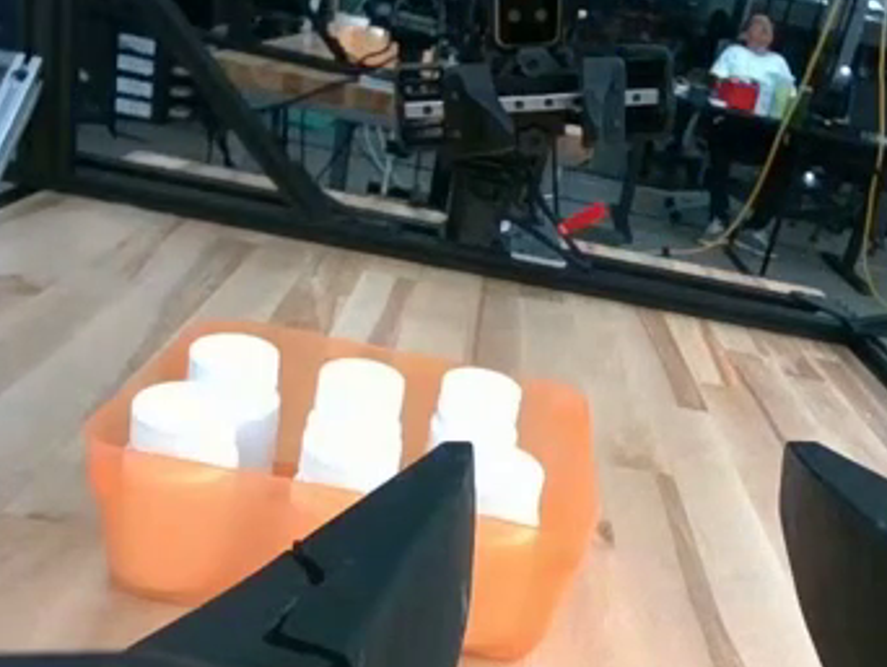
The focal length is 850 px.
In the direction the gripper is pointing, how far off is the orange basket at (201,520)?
The orange basket at (201,520) is 15.8 cm ahead.
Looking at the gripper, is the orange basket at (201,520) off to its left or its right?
Pretty sure it's left.
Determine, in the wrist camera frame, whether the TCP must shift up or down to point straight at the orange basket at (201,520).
Down from the camera's view.
